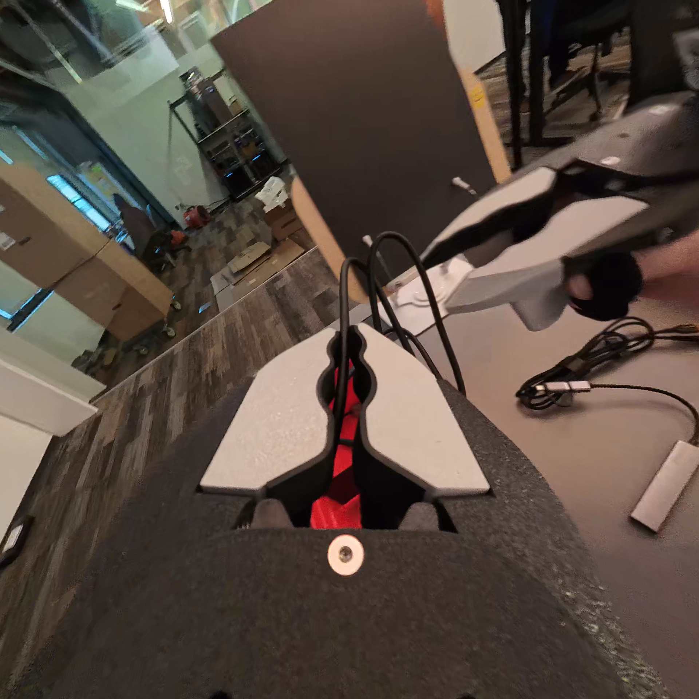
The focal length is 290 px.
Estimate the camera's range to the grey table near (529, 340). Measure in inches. around 18.9 inches
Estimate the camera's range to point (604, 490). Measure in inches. around 12.8 inches
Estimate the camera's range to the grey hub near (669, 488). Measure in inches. around 11.9 inches
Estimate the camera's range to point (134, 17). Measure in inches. around 169.2 inches
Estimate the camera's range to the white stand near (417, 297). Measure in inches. around 25.3 inches
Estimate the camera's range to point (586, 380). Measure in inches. around 15.9 inches
